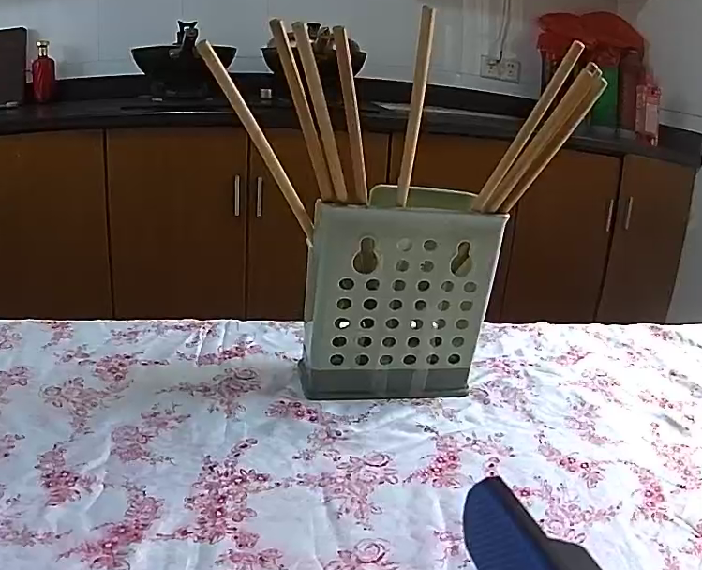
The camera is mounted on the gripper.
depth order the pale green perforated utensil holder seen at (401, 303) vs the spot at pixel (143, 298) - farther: The spot at pixel (143, 298).
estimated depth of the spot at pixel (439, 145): 155.1 cm.
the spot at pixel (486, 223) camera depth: 37.9 cm.
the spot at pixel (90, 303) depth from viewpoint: 148.1 cm.
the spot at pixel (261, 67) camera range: 189.2 cm.
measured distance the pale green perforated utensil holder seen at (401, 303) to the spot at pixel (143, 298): 127.2 cm.
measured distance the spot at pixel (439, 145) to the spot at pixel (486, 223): 123.1 cm.
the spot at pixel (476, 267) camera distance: 39.3 cm.
